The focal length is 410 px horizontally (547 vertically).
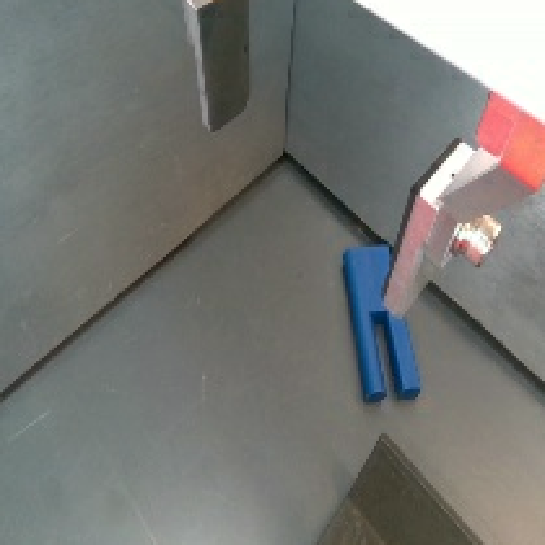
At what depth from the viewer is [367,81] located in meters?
0.37

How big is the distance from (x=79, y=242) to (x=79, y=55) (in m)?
0.11

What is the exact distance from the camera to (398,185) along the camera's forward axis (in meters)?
0.35

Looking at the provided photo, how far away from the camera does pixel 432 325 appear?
327 millimetres

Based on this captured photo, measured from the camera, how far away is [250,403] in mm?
297

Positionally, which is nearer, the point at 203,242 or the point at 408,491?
the point at 408,491

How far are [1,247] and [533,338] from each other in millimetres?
389

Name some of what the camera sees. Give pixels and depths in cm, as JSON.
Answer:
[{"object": "board", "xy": [364, 325], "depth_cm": 30.9}]

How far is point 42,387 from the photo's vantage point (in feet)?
0.99

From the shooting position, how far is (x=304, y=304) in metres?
0.34

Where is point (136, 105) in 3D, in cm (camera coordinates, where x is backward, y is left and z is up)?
(-33.1, 11.1, 10.2)

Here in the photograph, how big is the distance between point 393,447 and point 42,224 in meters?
0.27

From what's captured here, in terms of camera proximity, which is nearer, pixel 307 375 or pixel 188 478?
pixel 188 478

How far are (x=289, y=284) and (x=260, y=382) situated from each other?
7.2 centimetres

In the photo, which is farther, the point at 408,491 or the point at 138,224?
the point at 138,224

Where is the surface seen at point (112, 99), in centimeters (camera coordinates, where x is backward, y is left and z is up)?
(-32.2, 12.6, 10.3)

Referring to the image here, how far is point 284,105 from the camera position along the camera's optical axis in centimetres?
40.4

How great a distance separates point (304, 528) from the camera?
0.848 feet
